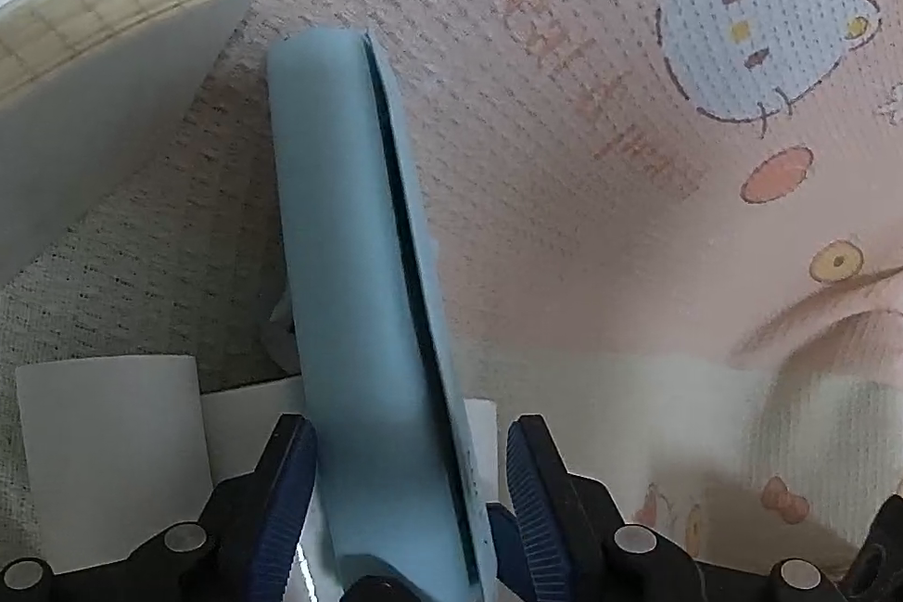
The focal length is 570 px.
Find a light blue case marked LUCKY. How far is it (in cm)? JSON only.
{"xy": [384, 402], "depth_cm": 11.9}
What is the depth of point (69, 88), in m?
0.079
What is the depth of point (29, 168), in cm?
8.7
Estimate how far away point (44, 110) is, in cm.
7.7
